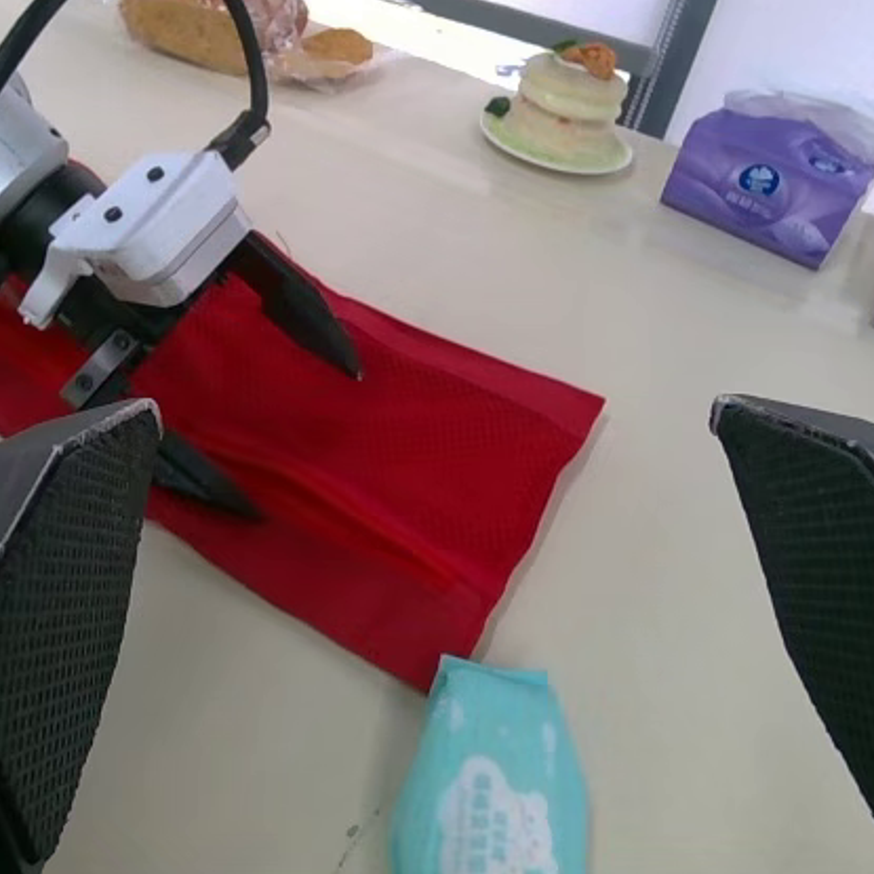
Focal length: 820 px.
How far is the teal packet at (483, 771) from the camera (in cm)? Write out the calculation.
True size ≈ 4.9 cm
Edge pixels: (409, 771), (582, 771)
Apparent size = 582 - 409 = 173 px
Distance from the camera = focal length * true size / apparent size = 820 * 4.9 / 173 = 23.2 cm
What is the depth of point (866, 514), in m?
0.073
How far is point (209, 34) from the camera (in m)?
0.608
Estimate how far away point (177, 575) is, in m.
0.281
